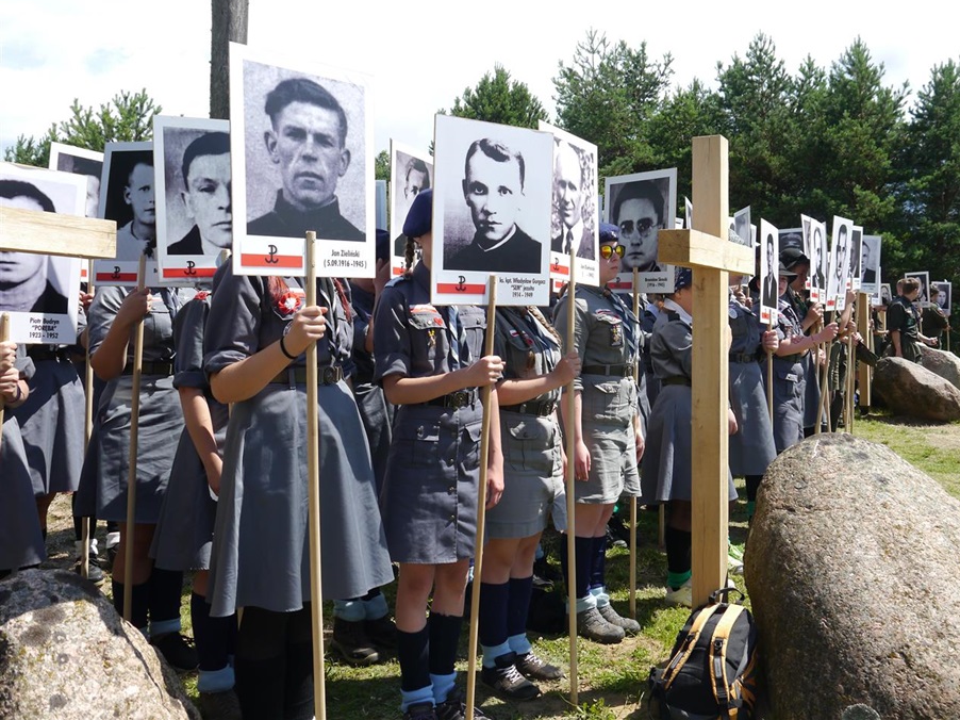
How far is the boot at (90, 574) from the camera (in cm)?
433.0
